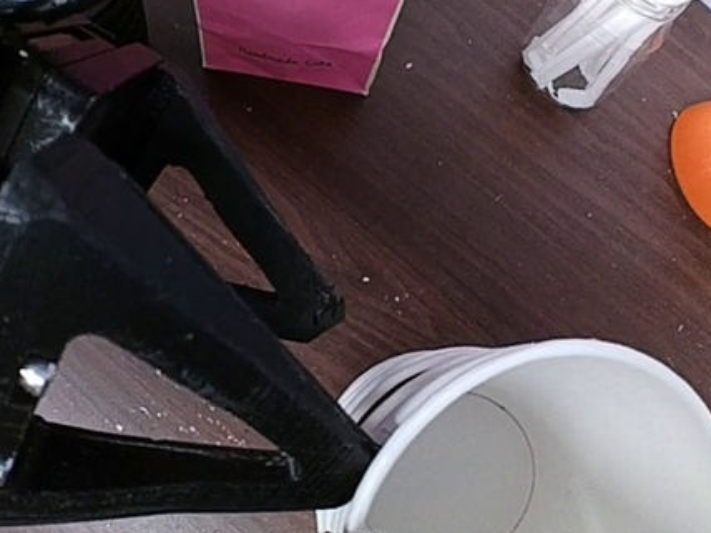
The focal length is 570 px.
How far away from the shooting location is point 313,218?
0.335 metres

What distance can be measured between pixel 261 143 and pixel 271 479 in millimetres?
275

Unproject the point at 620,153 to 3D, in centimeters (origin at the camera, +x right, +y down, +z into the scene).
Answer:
(19.5, -8.2, 37.9)

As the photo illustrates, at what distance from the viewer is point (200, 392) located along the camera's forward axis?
75 millimetres

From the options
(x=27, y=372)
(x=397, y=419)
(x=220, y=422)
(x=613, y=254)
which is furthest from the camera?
(x=613, y=254)

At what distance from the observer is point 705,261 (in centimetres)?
37.1

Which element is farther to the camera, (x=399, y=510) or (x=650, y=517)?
(x=399, y=510)

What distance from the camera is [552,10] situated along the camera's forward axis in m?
0.332

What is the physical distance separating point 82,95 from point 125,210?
3.0cm

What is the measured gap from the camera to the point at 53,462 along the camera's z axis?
7.9cm

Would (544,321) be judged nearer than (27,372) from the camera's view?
No

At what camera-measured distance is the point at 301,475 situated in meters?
0.094

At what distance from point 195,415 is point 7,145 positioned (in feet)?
0.809

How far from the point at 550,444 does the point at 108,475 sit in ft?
0.402

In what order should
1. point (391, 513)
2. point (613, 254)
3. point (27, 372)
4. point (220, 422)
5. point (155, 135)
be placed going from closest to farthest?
point (27, 372)
point (155, 135)
point (391, 513)
point (220, 422)
point (613, 254)

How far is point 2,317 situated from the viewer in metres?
0.056

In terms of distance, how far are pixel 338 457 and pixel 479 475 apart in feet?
0.309

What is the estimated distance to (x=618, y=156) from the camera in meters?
0.378

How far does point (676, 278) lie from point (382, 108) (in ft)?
0.795

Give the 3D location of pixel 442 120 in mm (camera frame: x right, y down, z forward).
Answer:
(58, -96, 362)

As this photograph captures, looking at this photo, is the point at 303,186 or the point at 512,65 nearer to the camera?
the point at 303,186

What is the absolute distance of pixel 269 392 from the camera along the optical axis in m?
0.080

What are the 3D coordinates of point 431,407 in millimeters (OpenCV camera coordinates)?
(13, 25, 97)
